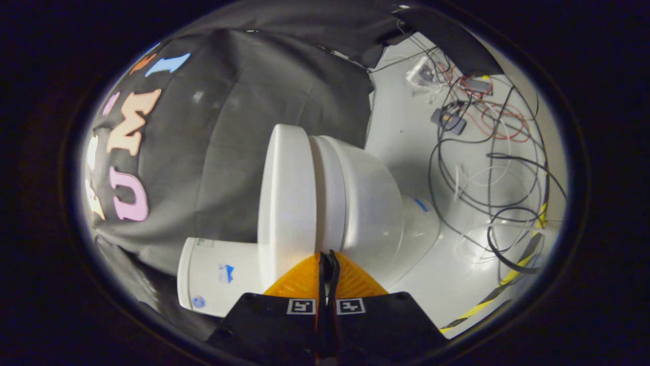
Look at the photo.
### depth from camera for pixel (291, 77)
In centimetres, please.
59.5 centimeters

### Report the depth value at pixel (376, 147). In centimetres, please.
69.6 centimeters

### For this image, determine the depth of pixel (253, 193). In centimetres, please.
66.2 centimeters

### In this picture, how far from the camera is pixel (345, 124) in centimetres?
75.8 centimeters

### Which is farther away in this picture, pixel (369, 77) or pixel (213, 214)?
pixel (369, 77)

